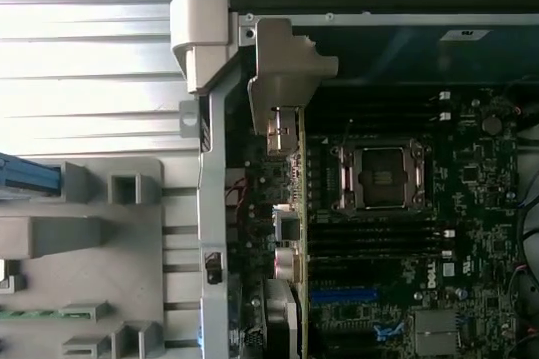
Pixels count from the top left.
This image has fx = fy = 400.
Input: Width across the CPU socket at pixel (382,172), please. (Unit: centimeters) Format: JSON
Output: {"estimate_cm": 8.4}
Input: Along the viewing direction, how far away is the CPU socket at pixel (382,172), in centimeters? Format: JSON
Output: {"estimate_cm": 39.3}
